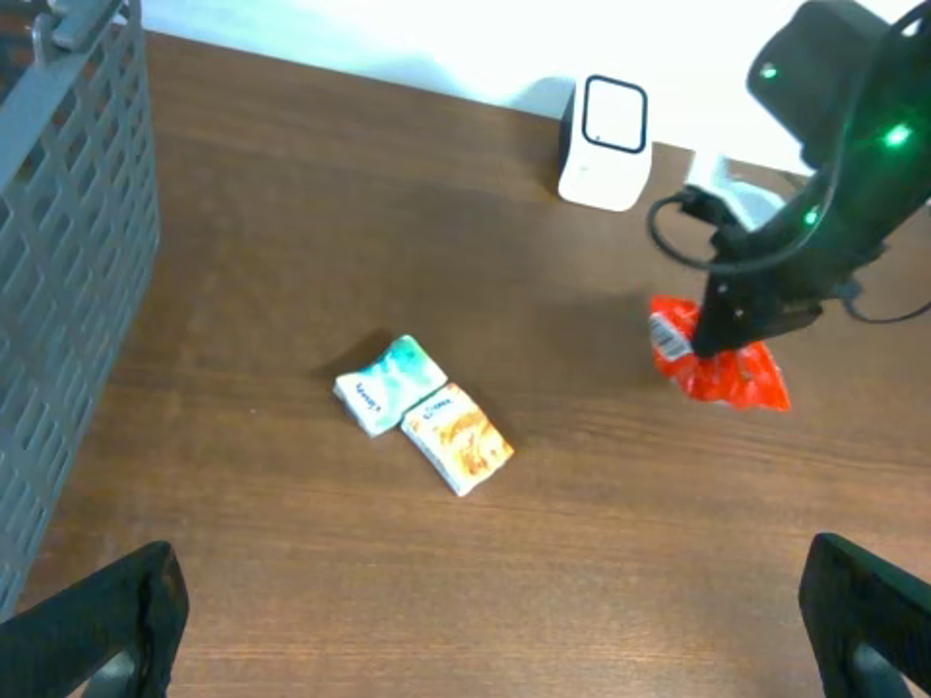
- fingers to the yellow chip bag at pixel <447, 425> forward along the approach axis: 34 cm
- the yellow chip bag at pixel <447, 425> side relative to gripper (left/right): left
- jaw tips to the red bag at pixel <736, 379> forward along the approach axis: 36 cm
- the red bag at pixel <736, 379> offset left or right of the gripper: right by 18 cm
